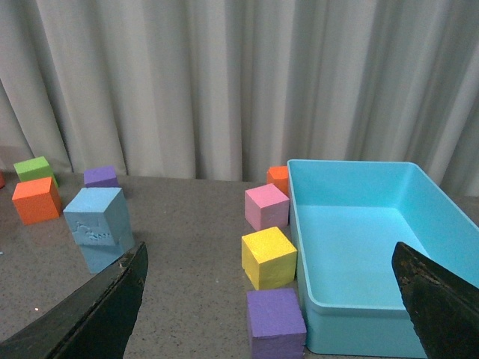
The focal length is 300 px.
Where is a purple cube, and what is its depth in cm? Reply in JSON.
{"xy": [276, 321], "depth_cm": 32.3}
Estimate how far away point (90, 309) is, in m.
0.069
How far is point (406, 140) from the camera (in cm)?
62.8
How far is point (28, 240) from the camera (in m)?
0.524
